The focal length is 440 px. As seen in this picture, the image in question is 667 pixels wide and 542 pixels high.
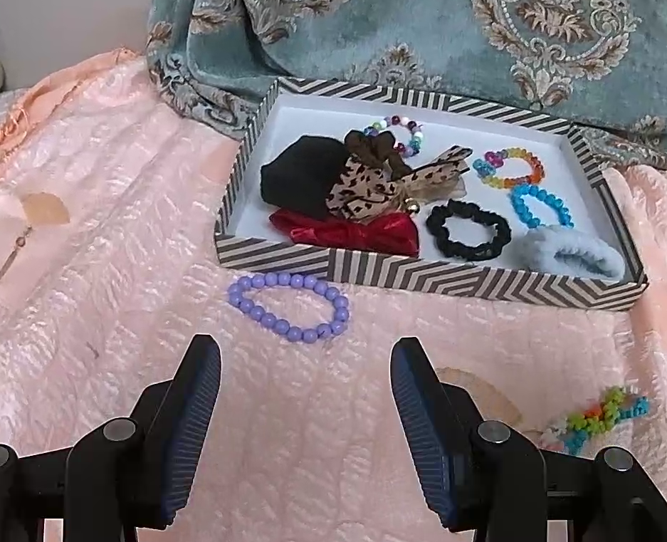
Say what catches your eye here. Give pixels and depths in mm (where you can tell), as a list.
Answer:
- purple bead bracelet (288,308)
- striped tray (422,274): 285 mm

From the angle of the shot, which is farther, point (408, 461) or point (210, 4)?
point (210, 4)

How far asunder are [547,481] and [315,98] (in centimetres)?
42.4

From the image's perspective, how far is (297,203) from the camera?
0.31 metres

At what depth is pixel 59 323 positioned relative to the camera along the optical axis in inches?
8.98

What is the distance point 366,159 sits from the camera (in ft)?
1.18

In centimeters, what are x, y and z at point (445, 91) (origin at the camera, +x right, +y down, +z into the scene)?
(12.6, -19.4, 44.1)

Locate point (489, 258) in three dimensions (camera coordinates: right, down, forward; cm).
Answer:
(12.0, -0.8, 32.3)

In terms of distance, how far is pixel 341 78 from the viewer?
0.45 meters

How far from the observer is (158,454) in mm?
71

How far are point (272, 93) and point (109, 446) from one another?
39.2 centimetres

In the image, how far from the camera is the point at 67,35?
0.50 m

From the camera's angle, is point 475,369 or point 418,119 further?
point 418,119

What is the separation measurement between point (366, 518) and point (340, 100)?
0.38 metres

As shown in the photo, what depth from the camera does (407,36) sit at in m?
0.43

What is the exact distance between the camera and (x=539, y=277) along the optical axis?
275mm

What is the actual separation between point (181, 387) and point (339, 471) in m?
0.15

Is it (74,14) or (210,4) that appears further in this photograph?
(74,14)
